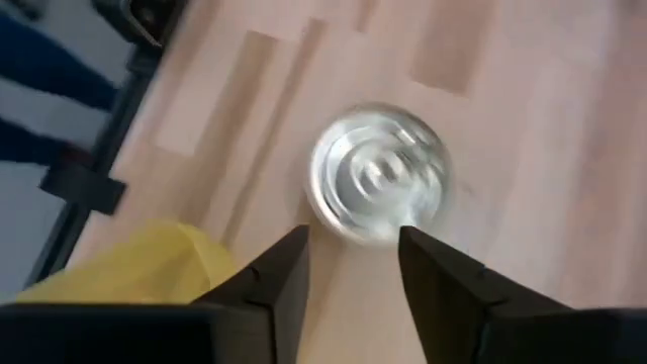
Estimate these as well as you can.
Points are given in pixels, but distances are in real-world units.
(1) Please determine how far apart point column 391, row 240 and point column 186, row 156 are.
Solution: About 157 millimeters
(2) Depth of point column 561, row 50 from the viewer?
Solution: About 249 millimeters
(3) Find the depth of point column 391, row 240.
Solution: About 180 millimeters
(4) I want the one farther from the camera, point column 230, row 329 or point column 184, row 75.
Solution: Point column 184, row 75
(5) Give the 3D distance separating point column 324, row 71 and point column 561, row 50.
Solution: About 183 millimeters
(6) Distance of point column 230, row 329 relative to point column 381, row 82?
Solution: About 233 millimeters
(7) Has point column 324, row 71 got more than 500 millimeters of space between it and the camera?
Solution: Nope
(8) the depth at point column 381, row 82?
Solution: About 247 millimeters
